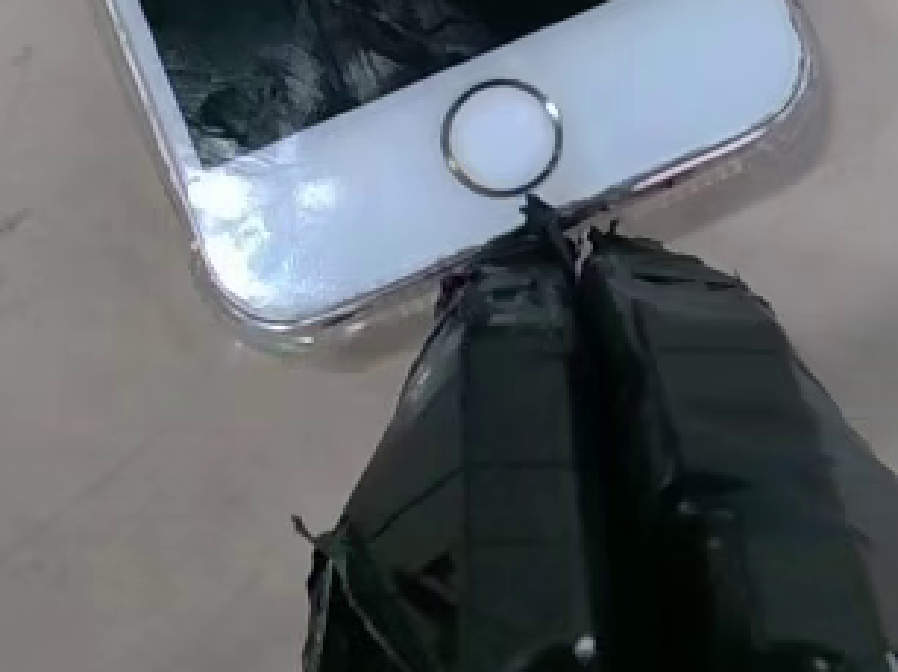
(1) Can you tell how far the round home button at (500, 127) is from the camera? A rough figure will do. Answer in a sentence.
Solution: It's roughly 10 centimeters from the lens.
(2) need width of the round home button at (500, 127)
A rough figure will do. Tell me briefly.
Solution: Around 1 centimeter, I'd say.
